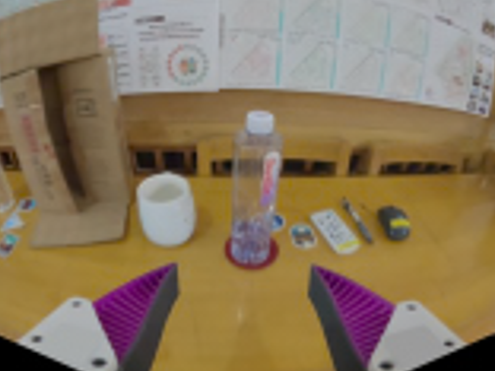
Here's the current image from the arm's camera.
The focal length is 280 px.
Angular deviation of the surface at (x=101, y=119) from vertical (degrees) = 0
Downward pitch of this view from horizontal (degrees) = 35
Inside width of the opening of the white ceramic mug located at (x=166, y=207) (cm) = 7.7
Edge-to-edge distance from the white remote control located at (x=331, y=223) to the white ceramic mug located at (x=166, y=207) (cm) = 21.4
